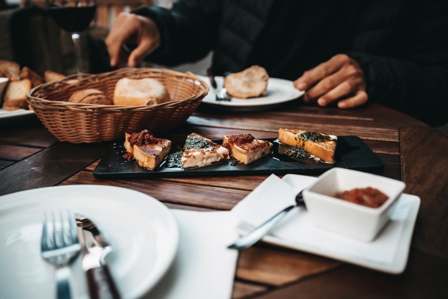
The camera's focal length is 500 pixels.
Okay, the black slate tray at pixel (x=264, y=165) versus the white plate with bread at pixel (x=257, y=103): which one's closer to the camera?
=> black slate tray
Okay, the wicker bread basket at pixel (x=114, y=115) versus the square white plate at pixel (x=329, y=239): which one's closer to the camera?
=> square white plate
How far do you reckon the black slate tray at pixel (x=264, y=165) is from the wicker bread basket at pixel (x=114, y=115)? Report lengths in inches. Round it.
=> 7
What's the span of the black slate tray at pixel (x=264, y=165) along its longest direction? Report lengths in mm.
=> 304
